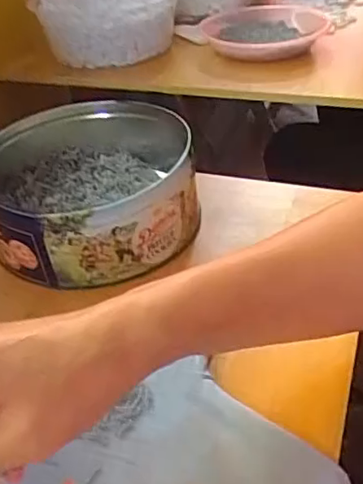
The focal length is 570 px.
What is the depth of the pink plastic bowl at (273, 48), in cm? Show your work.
Edge pixels: (201, 32), (331, 24)
Actual span ≈ 20.5 cm
Span in pixels = √((331 − 201)² + (32 − 24)²) = 130 px
Distance = focal length × actual span ÷ span in pixels = 570 × 20.5 ÷ 130 = 89.9 cm
